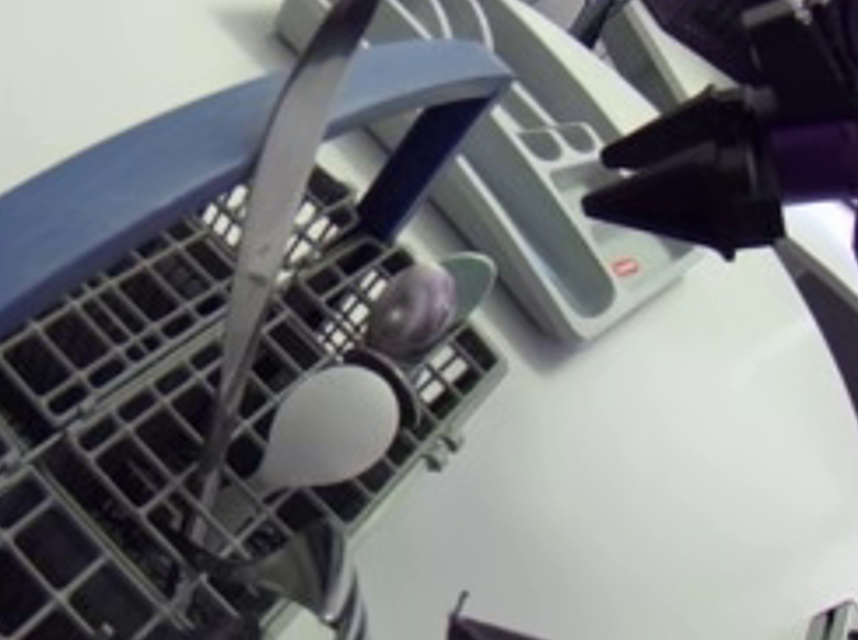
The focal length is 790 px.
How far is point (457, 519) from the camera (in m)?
0.41
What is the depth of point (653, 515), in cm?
49.2
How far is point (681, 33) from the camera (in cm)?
120.4
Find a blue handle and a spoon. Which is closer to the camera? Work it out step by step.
Blue handle: pixel (36, 271), depth ≈ 10.1 cm
Spoon: pixel (327, 414), depth ≈ 19.7 cm
Compare the depths: 10.1 < 19.7
Closer: blue handle
